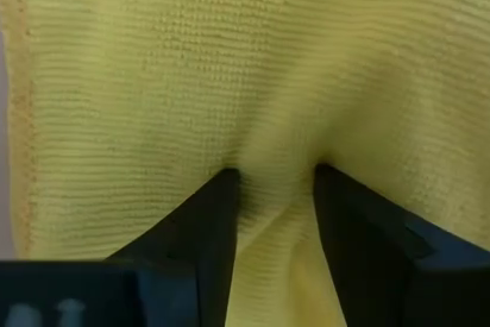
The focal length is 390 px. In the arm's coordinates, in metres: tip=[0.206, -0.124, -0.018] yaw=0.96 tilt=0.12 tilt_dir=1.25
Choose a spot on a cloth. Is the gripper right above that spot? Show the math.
Cloth: at (269, 77)
Going straight down, the gripper lands at: (272, 184)
Error right in the image ≈ -0.002 m
Error up in the image ≈ 0.031 m
Image right, in the arm's axes = (cos(yaw), sin(yaw)) = (cos(0.96), sin(0.96)) = (0.574, 0.819)
Image up, in the arm's axes = (-sin(yaw), cos(yaw)) = (-0.819, 0.574)
Move = error right × image right + error up × image up = -0.002 × (0.574, 0.819) + 0.031 × (-0.819, 0.574) = (-0.027, 0.016) m
Goal = tip + move = (0.206, -0.124) + (-0.027, 0.016) = (0.179, -0.108) m
Length of the move = √((-0.027)² + 0.016²) = 0.031 m
Lined up (within 0.02 m)? 0.031 ≥ 0.02, so no
